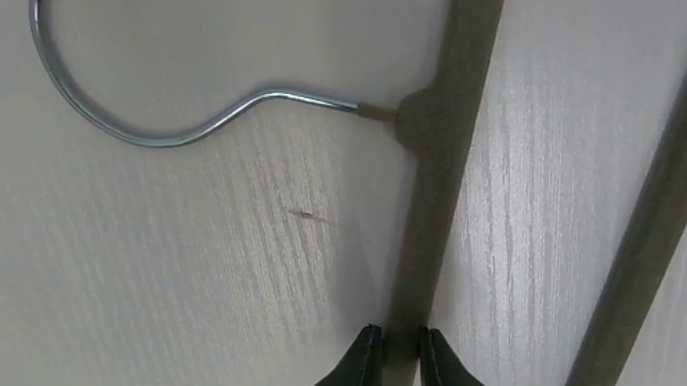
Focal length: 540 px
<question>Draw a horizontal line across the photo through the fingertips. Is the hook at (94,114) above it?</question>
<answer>yes</answer>
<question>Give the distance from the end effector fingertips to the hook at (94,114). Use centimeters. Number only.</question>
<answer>9.6</answer>
